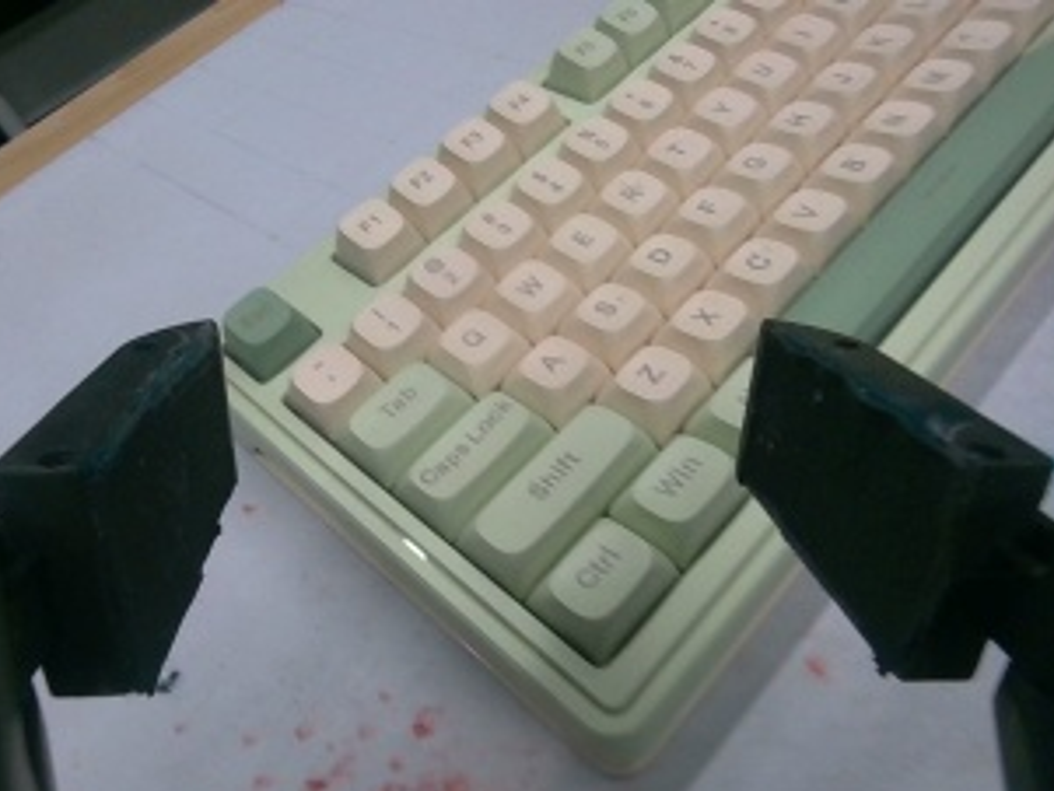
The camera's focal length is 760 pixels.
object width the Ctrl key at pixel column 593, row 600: 2.2 cm
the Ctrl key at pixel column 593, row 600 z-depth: 13.0 cm
